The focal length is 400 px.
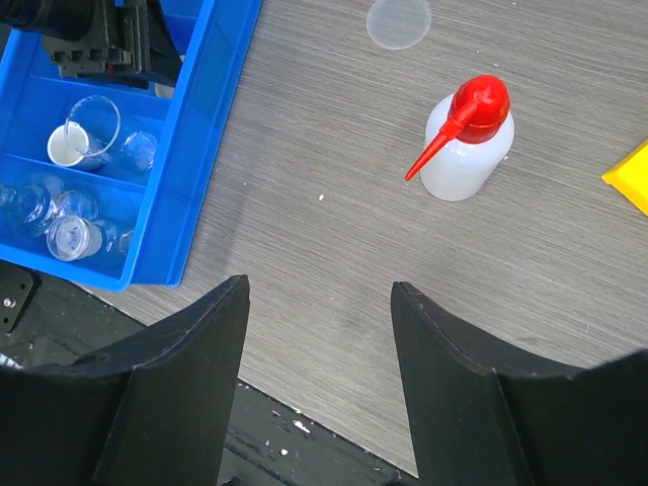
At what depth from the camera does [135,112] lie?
42.0cm

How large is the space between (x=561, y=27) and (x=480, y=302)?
266 mm

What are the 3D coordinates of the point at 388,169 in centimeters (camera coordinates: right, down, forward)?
(6.0, -6.9, 37.7)

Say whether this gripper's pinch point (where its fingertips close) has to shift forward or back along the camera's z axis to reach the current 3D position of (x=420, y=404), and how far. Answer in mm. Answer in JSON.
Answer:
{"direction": "back", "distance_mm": 46}

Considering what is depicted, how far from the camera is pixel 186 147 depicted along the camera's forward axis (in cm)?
35.6

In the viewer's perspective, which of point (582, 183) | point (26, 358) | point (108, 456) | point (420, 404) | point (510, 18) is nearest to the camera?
point (108, 456)

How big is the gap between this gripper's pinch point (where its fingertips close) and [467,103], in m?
0.15

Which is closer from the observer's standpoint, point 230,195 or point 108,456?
point 108,456

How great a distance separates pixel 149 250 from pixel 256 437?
0.20 meters

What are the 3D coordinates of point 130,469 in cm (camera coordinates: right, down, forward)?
(-3.3, 3.9, 6.7)

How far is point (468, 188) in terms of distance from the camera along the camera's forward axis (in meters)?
0.32

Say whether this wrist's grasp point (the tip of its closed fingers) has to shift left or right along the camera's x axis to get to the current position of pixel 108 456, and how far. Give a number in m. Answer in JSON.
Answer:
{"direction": "left", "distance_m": 0.031}

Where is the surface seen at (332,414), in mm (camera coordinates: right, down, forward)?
(6, 156, 358)

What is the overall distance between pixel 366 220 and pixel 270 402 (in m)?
0.19

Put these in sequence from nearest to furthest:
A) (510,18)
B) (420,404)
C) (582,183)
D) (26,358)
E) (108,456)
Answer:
(108,456) → (420,404) → (582,183) → (510,18) → (26,358)

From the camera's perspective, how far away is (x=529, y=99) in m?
0.36

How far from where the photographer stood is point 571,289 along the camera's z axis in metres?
0.34

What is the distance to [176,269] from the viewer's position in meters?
0.39

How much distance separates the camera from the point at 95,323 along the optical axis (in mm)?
413

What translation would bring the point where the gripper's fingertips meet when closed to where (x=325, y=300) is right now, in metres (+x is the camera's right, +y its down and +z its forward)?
(0.003, 0.036, 0.223)

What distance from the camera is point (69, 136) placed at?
1.296ft

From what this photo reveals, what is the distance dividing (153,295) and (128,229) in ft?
0.24

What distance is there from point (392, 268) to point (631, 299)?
0.649ft

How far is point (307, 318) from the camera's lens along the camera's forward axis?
0.37 m

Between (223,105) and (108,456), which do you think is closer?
(108,456)

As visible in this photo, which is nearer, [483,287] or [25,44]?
[483,287]

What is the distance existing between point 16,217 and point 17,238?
0.02 meters
